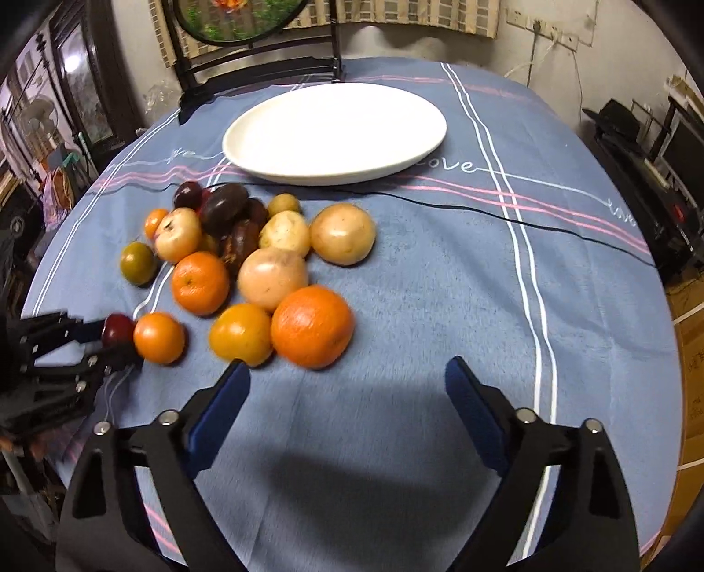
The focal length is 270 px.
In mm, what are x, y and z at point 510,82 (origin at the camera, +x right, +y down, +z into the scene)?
(373, -470, 402)

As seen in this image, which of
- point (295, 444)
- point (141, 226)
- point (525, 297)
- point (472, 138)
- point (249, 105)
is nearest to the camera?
point (295, 444)

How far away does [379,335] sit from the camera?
16.2cm

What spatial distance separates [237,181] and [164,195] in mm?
111

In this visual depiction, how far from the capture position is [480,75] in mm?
401

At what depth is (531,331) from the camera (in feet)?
0.49

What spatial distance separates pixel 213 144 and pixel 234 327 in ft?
1.05

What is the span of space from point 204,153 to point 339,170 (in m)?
0.24

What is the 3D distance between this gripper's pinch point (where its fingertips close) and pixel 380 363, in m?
0.03

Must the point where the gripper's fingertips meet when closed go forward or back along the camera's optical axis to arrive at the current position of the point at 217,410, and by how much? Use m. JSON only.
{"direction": "back", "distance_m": 0.052}

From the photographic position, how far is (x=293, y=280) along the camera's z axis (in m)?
0.16

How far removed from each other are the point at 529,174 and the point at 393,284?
0.692ft

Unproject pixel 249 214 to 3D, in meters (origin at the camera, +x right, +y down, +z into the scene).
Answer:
(-0.075, -0.056, 0.192)

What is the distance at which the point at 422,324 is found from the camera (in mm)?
163

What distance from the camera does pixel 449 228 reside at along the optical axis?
200 millimetres

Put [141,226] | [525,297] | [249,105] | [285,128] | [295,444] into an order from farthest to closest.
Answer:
[249,105], [285,128], [141,226], [525,297], [295,444]

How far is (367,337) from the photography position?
0.16 metres

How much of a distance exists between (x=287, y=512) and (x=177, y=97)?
1667mm

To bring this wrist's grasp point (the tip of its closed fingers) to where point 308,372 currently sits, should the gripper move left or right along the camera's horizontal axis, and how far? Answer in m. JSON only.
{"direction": "left", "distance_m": 0.025}

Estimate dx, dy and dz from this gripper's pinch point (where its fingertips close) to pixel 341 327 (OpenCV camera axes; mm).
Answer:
(-5, -16, 7)

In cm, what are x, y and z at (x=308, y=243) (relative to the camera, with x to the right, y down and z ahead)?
(-2.8, -3.1, 18.6)

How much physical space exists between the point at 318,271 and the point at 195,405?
131 mm

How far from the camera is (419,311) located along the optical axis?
168 mm

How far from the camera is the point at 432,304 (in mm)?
169

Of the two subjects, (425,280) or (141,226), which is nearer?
(425,280)

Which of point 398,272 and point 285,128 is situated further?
point 285,128

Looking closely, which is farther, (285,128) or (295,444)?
(285,128)
